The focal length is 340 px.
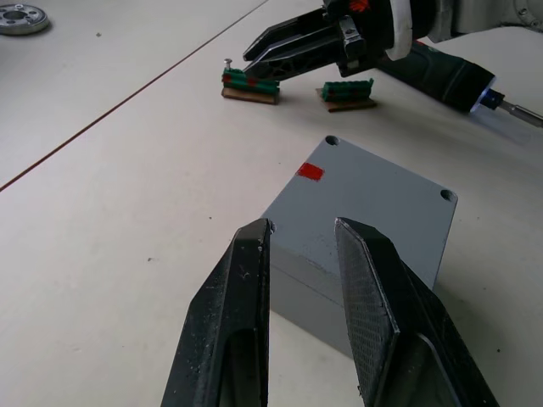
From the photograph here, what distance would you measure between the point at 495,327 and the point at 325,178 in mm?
130

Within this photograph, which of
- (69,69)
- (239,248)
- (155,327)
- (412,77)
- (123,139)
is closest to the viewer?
(239,248)

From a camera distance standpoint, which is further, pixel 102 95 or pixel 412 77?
pixel 412 77

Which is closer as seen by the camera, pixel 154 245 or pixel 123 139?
pixel 154 245

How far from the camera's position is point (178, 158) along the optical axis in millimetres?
232

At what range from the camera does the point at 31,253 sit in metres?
0.176

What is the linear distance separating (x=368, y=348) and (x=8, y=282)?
7.10 inches

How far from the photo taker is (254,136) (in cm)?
25.6

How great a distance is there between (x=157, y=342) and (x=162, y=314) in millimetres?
13

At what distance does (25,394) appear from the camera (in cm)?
13.8

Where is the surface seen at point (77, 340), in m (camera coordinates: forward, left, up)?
(0.153, 0.090, -0.064)

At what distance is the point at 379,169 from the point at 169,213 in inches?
4.87

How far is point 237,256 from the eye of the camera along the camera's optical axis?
73 millimetres

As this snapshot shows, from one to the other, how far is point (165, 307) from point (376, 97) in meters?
0.260

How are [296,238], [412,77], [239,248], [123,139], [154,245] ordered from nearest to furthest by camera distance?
[239,248], [296,238], [154,245], [123,139], [412,77]

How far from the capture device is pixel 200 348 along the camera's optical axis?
0.188 feet

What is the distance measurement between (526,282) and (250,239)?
210 mm

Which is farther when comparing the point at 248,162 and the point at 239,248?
the point at 248,162

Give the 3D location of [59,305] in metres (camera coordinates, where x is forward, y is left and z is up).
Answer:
(0.161, 0.104, -0.050)

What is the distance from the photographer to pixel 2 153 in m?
0.215

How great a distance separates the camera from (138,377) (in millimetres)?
147

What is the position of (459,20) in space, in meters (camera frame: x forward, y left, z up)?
(0.221, -0.126, 0.123)

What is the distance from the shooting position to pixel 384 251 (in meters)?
0.075
